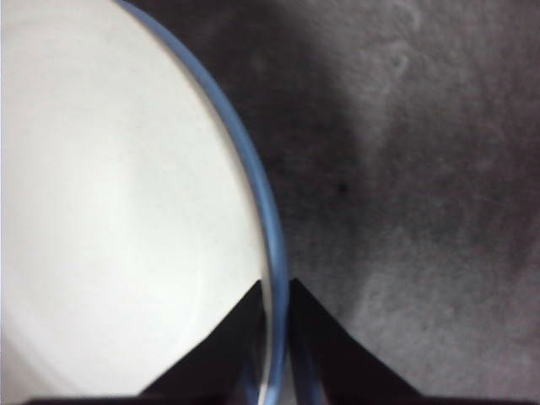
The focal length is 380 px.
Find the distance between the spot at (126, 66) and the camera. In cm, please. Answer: The estimated depth of the spot at (126, 66) from the camera is 12.7 centimetres.
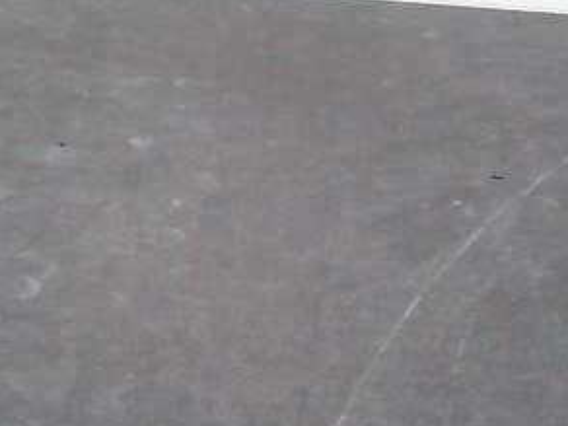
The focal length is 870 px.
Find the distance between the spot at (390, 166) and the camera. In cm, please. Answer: The estimated depth of the spot at (390, 166) from the camera is 47.0 centimetres.
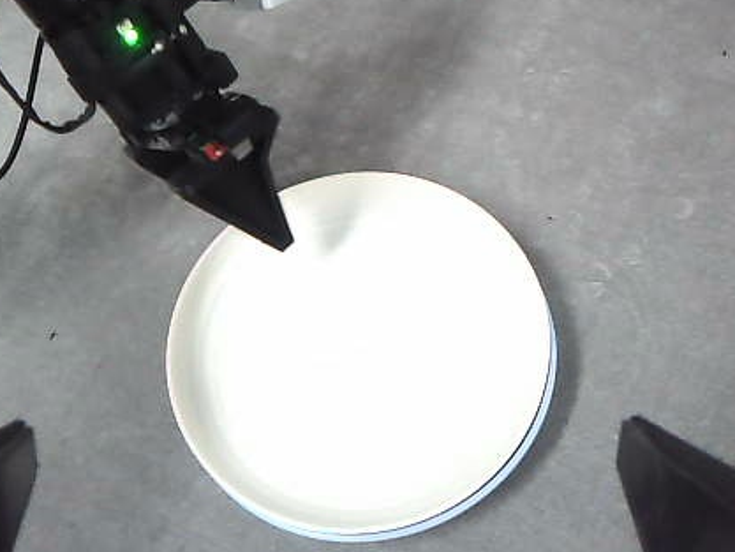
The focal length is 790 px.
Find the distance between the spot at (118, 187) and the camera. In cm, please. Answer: The estimated depth of the spot at (118, 187) from the camera is 54.2 centimetres.
